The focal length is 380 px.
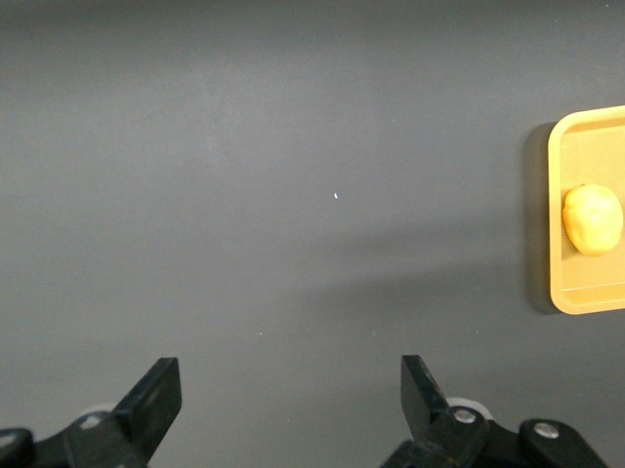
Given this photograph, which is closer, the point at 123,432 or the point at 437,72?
the point at 123,432

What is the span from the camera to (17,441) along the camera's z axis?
0.316 feet

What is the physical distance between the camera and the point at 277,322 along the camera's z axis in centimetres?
53.3

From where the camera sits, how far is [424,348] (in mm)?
543

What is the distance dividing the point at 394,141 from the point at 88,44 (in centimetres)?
39.5

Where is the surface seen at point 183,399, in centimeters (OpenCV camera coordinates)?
(-19.6, 23.8, 55.5)

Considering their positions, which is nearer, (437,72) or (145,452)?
(145,452)

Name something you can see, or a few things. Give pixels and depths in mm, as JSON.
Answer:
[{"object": "potato", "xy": [593, 218], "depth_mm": 461}]

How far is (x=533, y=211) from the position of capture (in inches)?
19.87

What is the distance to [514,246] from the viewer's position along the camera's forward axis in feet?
1.688

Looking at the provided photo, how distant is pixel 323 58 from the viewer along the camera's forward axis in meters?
0.464

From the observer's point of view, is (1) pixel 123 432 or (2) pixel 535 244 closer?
(1) pixel 123 432

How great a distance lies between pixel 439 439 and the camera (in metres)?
0.095

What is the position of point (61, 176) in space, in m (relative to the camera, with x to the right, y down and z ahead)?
(-0.331, -0.080, 0.488)

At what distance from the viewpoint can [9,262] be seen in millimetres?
510

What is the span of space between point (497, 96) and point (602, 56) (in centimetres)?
13.4

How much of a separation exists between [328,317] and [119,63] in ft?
1.386

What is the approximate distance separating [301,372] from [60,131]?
0.456 m
